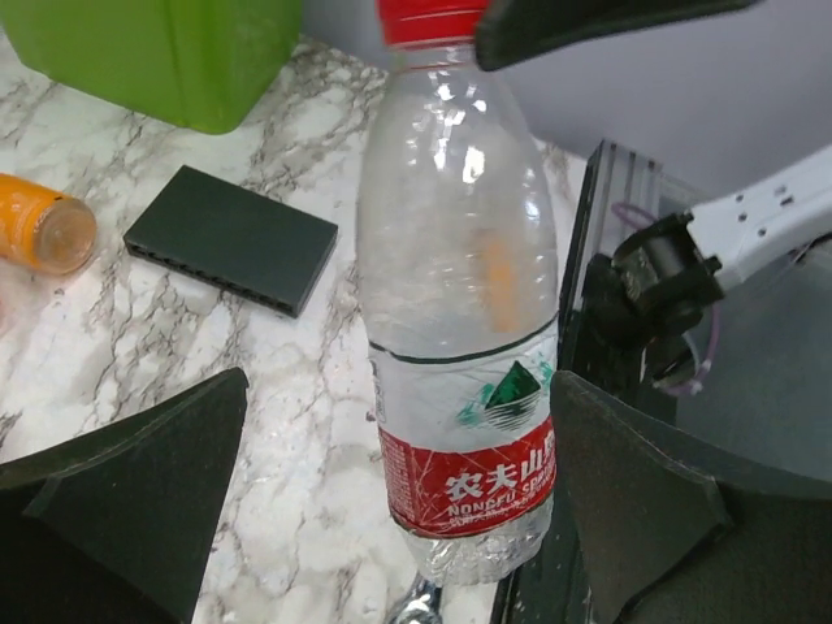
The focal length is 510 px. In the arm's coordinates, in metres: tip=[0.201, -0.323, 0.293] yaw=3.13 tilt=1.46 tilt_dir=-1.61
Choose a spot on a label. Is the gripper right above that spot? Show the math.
Label: at (466, 434)
Going straight down, the gripper lands at: (388, 401)
Offset right in the picture ≈ 0.026 m
Offset up in the picture ≈ -0.008 m
Picture right, in the arm's axes = (cos(yaw), sin(yaw)) = (cos(3.13), sin(3.13)) = (-1.000, 0.012)
Picture up, in the arm's axes = (-sin(yaw), cos(yaw)) = (-0.012, -1.000)
Move = offset right * picture right + offset up * picture up = 0.026 * (-1.000, 0.012) + (-0.008) * (-0.012, -1.000) = (-0.026, 0.008) m
Goal = tip + move = (0.201, -0.323) + (-0.026, 0.008) = (0.175, -0.315) m
Length of the move = sqrt((-0.026)^2 + 0.008^2) = 0.027 m
Lined up (within 0.02 m)? 0.027 >= 0.02, so no
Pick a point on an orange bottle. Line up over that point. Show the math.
Orange bottle: at (47, 228)
Going straight down, the gripper lands at: (388, 401)
Offset right in the picture ≈ -0.232 m
Offset up in the picture ≈ 0.201 m
Picture right, in the arm's axes = (cos(yaw), sin(yaw)) = (cos(3.13), sin(3.13)) = (-1.000, 0.012)
Picture up, in the arm's axes = (-sin(yaw), cos(yaw)) = (-0.012, -1.000)
Move = offset right * picture right + offset up * picture up = -0.232 * (-1.000, 0.012) + 0.201 * (-0.012, -1.000) = (0.230, -0.204) m
Goal = tip + move = (0.201, -0.323) + (0.230, -0.204) = (0.431, -0.527) m
Length of the move = sqrt(0.230^2 + (-0.204)^2) = 0.307 m
Lined up already (within 0.02 m)? 0.307 >= 0.02, so no
